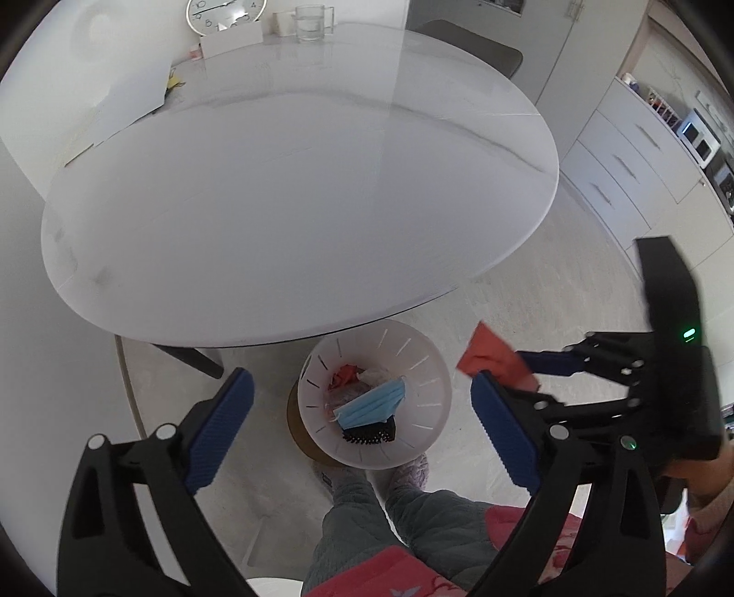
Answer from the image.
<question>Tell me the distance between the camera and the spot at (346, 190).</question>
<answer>approximately 29.9 centimeters</answer>
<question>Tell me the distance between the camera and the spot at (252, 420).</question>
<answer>approximately 85.2 centimeters</answer>
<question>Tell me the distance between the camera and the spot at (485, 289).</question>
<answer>approximately 111.5 centimeters</answer>
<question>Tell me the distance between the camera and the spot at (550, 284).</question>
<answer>approximately 115.7 centimeters</answer>
